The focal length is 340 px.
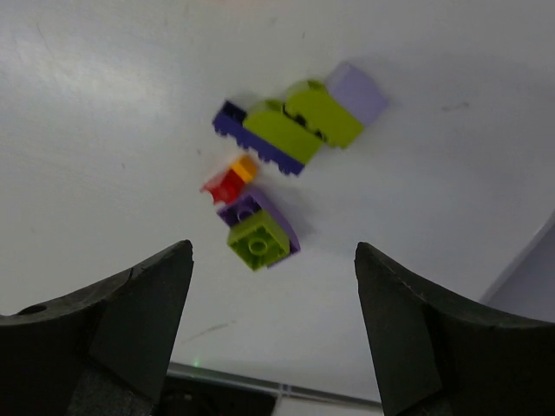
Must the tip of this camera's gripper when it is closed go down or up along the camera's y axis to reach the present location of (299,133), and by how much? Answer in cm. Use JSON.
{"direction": "up", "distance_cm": 6.2}

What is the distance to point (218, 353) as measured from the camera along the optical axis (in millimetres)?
360

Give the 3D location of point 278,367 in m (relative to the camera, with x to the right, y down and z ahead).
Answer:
(-0.006, 0.178, 0.372)

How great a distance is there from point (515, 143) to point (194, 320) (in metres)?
0.312

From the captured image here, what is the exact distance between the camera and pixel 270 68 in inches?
8.48

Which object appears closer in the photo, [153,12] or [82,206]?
[153,12]

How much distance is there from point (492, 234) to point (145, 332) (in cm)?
28.0

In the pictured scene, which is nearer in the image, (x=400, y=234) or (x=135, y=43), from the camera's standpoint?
(x=135, y=43)

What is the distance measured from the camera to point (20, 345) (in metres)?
0.054

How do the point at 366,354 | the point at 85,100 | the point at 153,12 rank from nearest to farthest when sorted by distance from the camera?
the point at 153,12 < the point at 85,100 < the point at 366,354

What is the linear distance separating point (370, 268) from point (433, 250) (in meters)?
0.195

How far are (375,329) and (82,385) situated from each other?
3.34 inches

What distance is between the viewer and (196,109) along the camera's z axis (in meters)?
0.229

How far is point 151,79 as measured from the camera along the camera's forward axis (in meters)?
0.219

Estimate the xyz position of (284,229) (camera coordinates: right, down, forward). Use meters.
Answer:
(0.000, 0.017, 0.254)

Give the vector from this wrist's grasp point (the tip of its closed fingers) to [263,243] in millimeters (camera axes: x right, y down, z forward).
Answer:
(-10, 7, 89)

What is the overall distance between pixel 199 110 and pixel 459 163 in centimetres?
19.0

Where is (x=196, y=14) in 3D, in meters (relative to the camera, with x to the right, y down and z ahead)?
(-0.052, -0.114, 0.200)

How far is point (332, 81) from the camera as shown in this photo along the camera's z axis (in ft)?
0.678

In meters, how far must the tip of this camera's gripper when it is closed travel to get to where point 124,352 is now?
0.074

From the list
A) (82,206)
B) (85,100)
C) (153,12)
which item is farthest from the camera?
(82,206)

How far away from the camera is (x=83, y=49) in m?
0.210

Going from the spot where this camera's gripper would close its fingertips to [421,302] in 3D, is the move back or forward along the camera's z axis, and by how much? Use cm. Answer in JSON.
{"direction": "back", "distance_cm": 6.8}

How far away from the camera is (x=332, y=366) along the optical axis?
371mm

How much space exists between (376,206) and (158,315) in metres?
0.196

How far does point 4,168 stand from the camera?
25.1 centimetres

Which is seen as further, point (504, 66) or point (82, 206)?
point (82, 206)
